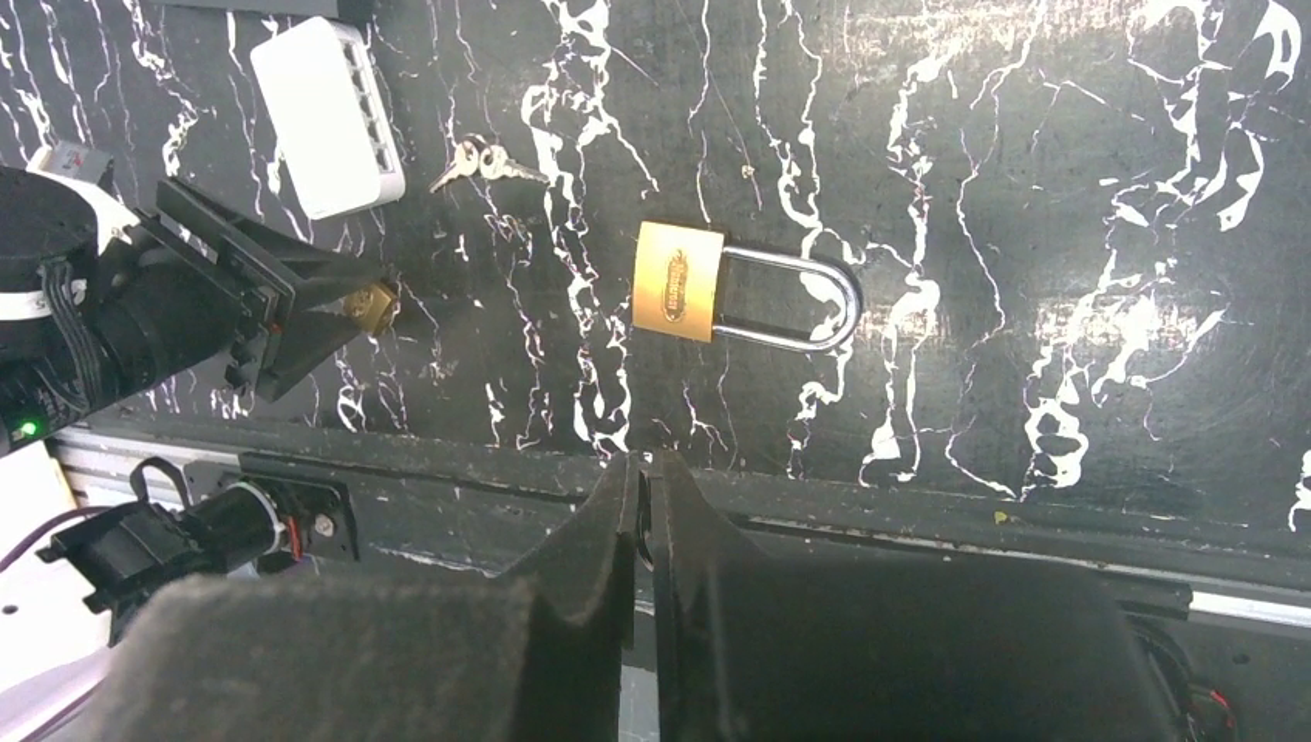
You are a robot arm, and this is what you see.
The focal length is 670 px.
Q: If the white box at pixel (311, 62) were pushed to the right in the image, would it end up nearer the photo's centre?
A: Yes
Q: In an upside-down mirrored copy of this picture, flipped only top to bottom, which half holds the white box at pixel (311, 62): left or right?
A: Left
